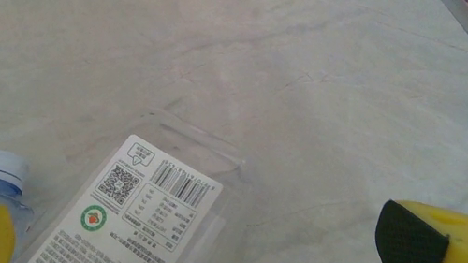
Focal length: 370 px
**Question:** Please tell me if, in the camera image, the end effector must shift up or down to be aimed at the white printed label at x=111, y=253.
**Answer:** Down.

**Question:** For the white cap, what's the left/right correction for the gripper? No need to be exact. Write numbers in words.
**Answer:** Left: eleven centimetres.

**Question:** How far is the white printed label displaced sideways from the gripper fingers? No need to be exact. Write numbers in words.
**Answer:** Left: four centimetres.

